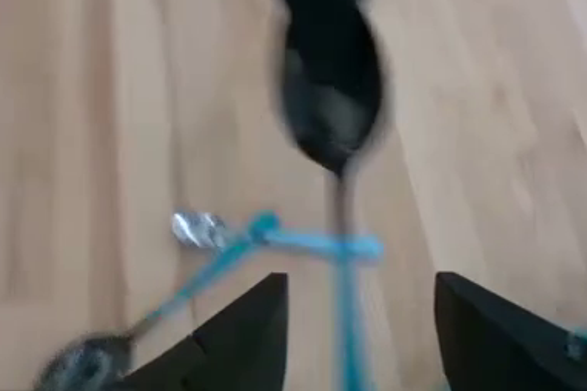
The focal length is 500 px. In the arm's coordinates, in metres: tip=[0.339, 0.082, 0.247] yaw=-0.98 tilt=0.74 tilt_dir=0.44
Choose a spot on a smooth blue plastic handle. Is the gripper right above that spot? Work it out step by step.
Smooth blue plastic handle: pixel (245, 242)
Spot straight below the gripper: (276, 366)
Offset right in the image ≈ -0.026 m
Offset up in the image ≈ 0.090 m
Image right, in the arm's axes = (cos(yaw), sin(yaw)) = (cos(-0.98), sin(-0.98)) = (0.557, -0.830)
Image up, in the arm's axes = (-sin(yaw), cos(yaw)) = (0.830, 0.557)
Move = offset right × image right + offset up × image up = -0.026 × (0.557, -0.830) + 0.090 × (0.830, 0.557) = (0.060, 0.072) m
New position = tip + move = (0.339, 0.082) + (0.060, 0.072) = (0.399, 0.154) m
Distance to move = √(0.060² + 0.072²) = 0.094 m
Lined up (within 0.02 m)? 0.094 ≥ 0.02, so no
